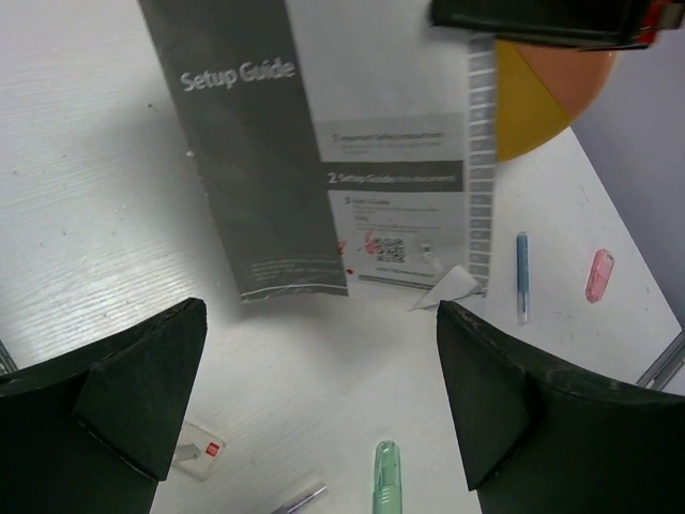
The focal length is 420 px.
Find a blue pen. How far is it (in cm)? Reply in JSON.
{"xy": [521, 240], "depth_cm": 54.0}
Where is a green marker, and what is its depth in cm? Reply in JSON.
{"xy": [386, 471], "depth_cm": 38.2}
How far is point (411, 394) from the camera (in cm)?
42.4
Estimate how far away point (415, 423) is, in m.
0.42
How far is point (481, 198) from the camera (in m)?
0.22
